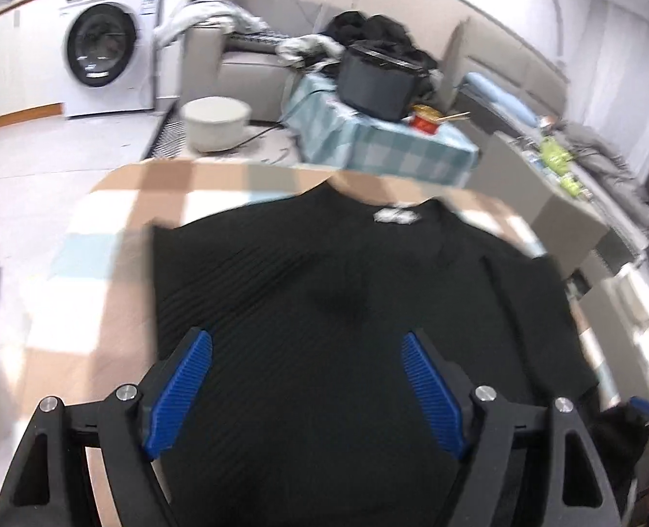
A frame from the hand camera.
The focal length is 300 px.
How far off is the spot at (x=314, y=215) from the spot at (x=331, y=380)?
A) 9 cm B) 19 cm

B

How far off is the spot at (x=395, y=130) from the spot at (x=392, y=198)?
A) 18 cm B) 33 cm C) 58 cm

C

How far off is the spot at (x=453, y=86) from the spot at (x=145, y=277)?
A) 169 cm B) 46 cm C) 326 cm D) 88 cm

C

Is the spot at (x=453, y=86) more than 100 cm from where the picture was taken?
A) No B) Yes

B

what is distance of the spot at (x=392, y=198) to the camera
A) 94 cm B) 43 cm C) 206 cm

B

How far back from the lens is the spot at (x=460, y=152)?
A) 202 cm B) 99 cm C) 48 cm

B

